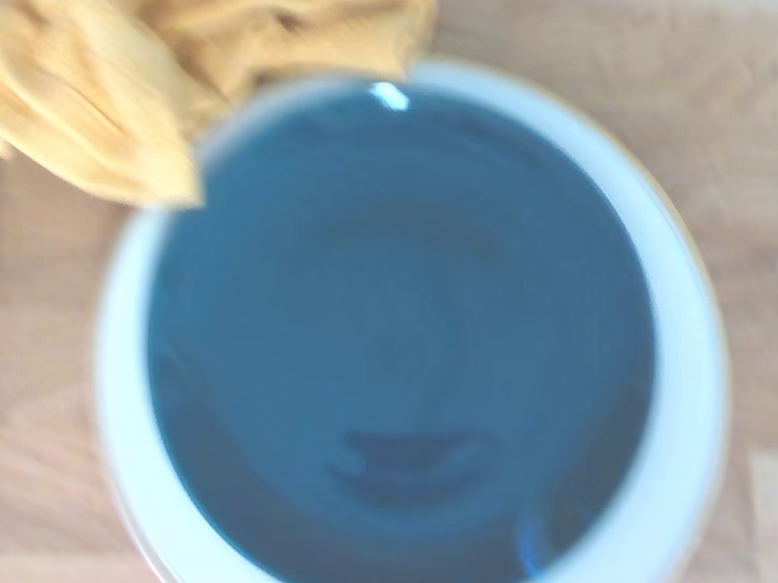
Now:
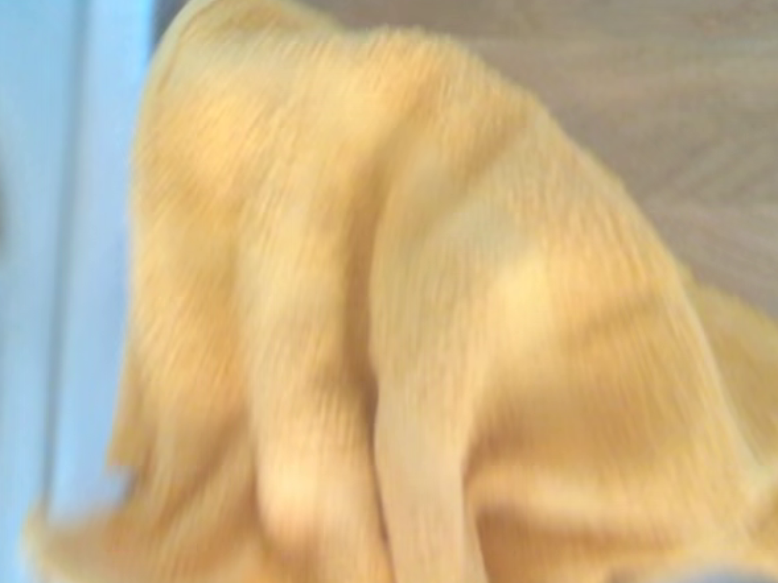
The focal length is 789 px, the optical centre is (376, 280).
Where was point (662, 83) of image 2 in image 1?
out of view
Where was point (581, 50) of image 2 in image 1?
out of view
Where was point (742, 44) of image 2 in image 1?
out of view
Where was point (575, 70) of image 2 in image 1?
out of view
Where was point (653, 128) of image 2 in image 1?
out of view
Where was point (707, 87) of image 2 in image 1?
out of view
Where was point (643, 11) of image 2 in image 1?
out of view
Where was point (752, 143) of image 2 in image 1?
out of view
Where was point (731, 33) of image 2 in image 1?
out of view
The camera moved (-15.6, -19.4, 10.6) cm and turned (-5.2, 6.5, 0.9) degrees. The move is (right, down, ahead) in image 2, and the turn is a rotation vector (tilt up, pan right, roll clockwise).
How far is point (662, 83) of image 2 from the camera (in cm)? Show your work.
Same point in image 1: out of view, so can't triangulate
Depth ~ 25.9 cm
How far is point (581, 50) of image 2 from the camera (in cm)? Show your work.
Same point in image 1: out of view, so can't triangulate
Depth ~ 26.0 cm
